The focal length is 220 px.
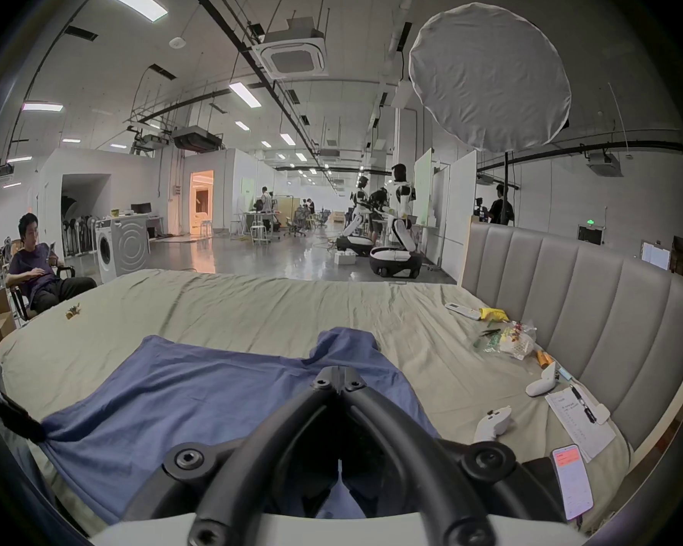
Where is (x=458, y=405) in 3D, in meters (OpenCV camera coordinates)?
(0.228, 0.255, 0.332)

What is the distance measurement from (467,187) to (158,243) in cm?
741.8

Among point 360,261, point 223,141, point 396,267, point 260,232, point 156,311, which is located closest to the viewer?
point 156,311

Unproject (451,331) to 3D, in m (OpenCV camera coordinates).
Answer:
(0.341, 0.178, 0.603)

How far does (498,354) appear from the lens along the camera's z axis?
471mm

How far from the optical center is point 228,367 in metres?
0.40

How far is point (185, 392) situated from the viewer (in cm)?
30.3

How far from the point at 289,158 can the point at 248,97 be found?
11.529ft

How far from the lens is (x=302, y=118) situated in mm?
6185

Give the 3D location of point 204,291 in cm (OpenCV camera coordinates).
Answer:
(-56.9, 7.6, 79.1)

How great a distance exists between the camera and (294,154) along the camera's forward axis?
6818mm

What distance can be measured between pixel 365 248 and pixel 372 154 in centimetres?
450.9

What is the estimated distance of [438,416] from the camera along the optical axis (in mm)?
313

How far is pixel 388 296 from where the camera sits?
2.879ft

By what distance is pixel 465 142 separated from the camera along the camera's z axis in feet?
3.08

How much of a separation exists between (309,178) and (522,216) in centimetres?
702.0

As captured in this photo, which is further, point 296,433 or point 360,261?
point 360,261

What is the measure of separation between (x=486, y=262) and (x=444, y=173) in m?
3.10

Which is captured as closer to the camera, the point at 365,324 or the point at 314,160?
the point at 365,324

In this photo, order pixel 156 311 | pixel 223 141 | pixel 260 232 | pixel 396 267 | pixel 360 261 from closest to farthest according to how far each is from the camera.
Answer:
pixel 156 311, pixel 396 267, pixel 360 261, pixel 260 232, pixel 223 141

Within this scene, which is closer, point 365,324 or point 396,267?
point 365,324

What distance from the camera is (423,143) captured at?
5163 mm

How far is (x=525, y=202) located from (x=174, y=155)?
1137.1 cm
